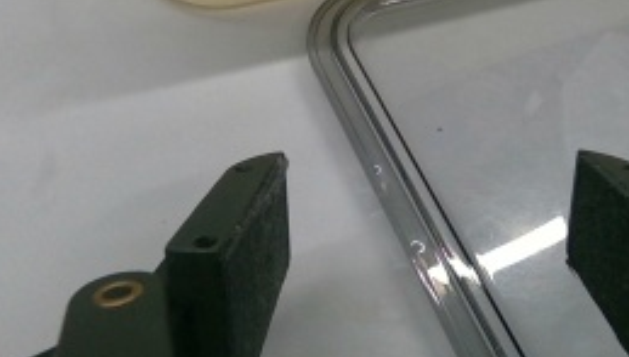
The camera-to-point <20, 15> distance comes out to 162 mm.
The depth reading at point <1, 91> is 147 mm.
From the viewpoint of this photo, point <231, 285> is 66 mm away.
